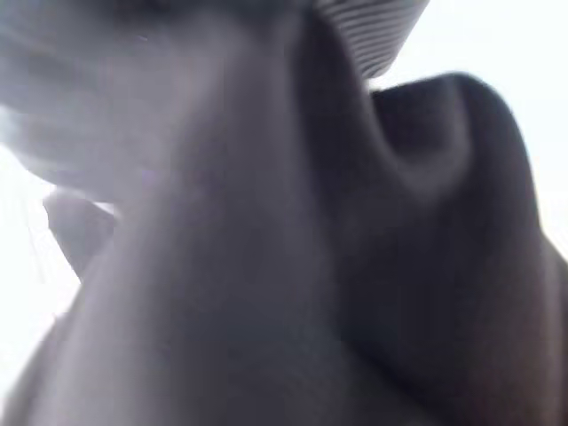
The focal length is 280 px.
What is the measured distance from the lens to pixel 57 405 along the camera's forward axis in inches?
1.96

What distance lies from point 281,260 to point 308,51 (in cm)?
4.6

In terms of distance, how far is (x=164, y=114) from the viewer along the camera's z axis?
66 millimetres

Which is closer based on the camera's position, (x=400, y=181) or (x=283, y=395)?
(x=400, y=181)

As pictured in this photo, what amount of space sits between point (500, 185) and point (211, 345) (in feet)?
0.261

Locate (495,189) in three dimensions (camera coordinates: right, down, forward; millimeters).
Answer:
(57, -10, 71)

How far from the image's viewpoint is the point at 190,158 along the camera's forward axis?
0.058 metres

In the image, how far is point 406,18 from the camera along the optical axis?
0.110 m

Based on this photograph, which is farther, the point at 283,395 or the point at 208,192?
the point at 283,395

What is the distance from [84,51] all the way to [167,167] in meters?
0.039

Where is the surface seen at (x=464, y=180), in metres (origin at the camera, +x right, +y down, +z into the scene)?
(0.045, -0.011, 0.066)

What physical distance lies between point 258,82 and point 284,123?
10 mm

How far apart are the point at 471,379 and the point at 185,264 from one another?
5.6 cm

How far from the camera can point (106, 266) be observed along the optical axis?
54 millimetres

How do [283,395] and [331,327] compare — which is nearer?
[331,327]

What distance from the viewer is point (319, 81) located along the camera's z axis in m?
0.061

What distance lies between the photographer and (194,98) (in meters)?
0.060

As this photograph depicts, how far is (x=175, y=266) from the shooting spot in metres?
0.052

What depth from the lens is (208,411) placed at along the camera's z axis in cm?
8.3

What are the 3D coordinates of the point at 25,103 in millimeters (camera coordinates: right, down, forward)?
(-74, -37, 84)
